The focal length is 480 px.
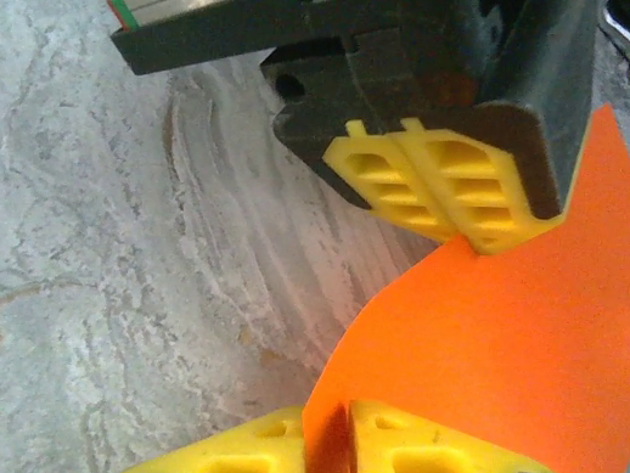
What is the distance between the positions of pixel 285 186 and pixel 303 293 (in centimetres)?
3.2

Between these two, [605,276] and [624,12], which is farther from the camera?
[624,12]

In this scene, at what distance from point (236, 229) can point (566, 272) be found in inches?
4.44

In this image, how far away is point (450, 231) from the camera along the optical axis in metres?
0.118

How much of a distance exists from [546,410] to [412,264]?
5.8 centimetres

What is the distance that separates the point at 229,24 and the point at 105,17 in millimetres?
80

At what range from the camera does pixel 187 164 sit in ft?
0.417

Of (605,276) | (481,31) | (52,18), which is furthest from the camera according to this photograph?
(605,276)

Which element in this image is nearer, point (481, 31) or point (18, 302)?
point (481, 31)

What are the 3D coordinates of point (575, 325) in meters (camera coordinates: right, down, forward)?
(0.087, 0.030, 0.154)

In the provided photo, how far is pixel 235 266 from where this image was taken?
12.1cm

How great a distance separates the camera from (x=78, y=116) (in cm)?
12.0

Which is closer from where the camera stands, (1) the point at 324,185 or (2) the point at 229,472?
(2) the point at 229,472

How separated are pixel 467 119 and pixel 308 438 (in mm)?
62

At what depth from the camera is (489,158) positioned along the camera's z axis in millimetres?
80

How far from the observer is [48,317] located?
100 mm

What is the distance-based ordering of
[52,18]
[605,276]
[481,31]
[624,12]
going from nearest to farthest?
[481,31]
[52,18]
[605,276]
[624,12]

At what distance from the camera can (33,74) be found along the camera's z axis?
120mm

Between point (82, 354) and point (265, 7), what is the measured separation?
0.253 feet

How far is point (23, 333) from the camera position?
0.097 meters

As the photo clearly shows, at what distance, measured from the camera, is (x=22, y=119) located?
11.4 centimetres

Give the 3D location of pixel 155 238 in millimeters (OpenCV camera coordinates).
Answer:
(-39, 1, 116)

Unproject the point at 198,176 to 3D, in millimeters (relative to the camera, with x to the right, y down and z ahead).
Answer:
(-31, -16, 127)
